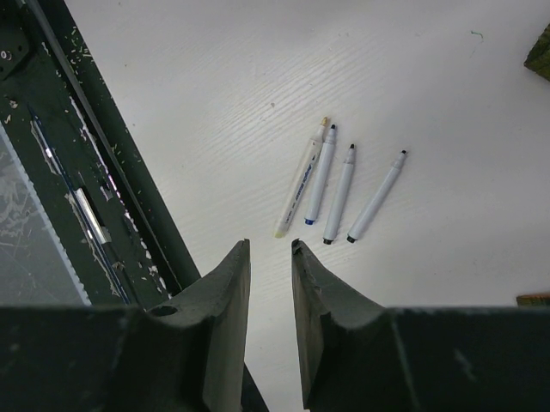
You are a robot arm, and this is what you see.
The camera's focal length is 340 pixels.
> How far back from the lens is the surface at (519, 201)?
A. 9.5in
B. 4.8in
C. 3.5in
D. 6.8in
A
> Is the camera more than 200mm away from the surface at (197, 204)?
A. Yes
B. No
A
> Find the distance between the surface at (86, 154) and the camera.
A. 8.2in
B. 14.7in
B
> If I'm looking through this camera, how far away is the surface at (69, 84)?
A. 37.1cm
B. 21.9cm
A
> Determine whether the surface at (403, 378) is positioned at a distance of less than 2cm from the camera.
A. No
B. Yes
A
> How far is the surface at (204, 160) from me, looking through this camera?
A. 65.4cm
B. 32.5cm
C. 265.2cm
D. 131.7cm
B
